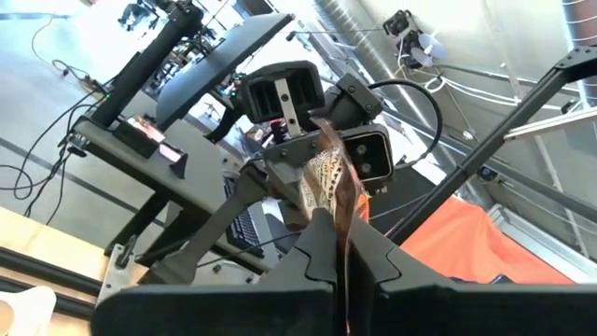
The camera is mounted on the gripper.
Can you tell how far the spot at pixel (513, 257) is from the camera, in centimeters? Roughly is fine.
207 centimeters from the camera.
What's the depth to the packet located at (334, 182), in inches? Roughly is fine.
It's about 4 inches away.
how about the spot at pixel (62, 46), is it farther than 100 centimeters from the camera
yes
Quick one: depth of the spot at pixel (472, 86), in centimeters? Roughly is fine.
It's about 373 centimeters away.
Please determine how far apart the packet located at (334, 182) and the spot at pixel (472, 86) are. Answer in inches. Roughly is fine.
About 171 inches apart.
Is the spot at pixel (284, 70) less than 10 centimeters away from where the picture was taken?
no
